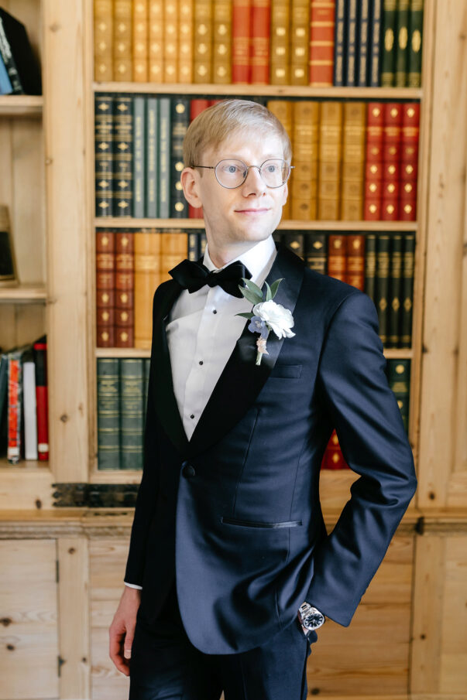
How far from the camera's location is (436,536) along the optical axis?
201cm

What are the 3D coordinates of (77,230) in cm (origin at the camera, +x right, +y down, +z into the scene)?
(-44, -34, 193)

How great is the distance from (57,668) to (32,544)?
385 millimetres

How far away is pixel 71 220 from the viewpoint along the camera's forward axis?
1.92 metres

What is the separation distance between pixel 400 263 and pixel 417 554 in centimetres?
87

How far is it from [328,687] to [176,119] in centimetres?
174

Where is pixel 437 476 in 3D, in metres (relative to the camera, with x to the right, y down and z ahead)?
(0.61, 0.38, 2.03)

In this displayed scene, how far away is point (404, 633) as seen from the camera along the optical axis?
6.73 feet

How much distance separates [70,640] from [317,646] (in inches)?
28.8

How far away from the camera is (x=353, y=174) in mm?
1947

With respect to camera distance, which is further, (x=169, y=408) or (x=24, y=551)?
(x=24, y=551)

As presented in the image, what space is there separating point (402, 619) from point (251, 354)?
1.31m

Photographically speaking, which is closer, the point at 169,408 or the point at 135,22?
the point at 169,408

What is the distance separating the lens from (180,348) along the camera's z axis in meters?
1.31

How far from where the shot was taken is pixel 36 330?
2.25 m

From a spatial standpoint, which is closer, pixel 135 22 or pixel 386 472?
pixel 386 472

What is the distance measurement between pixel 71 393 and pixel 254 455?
3.18 ft

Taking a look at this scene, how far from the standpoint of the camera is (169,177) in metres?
1.93

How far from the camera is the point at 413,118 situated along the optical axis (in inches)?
76.1

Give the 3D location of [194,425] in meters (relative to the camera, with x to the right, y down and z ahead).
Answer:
(-0.07, 0.14, 1.24)

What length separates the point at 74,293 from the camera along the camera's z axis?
6.38 ft
